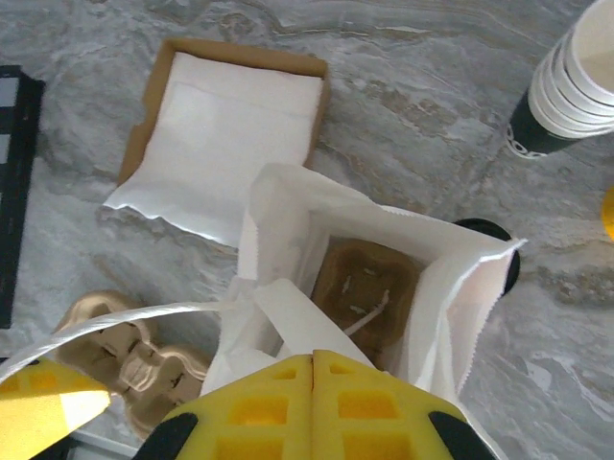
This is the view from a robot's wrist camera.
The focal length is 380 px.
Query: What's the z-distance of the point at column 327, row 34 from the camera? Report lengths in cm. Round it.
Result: 50 cm
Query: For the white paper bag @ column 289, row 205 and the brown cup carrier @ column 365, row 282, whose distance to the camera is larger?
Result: The brown cup carrier
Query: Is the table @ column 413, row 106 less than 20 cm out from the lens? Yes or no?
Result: No
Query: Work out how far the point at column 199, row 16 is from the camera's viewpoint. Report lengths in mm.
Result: 527 mm
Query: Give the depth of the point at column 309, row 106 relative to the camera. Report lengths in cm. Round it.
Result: 45 cm
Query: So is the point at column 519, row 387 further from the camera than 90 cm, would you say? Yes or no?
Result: No
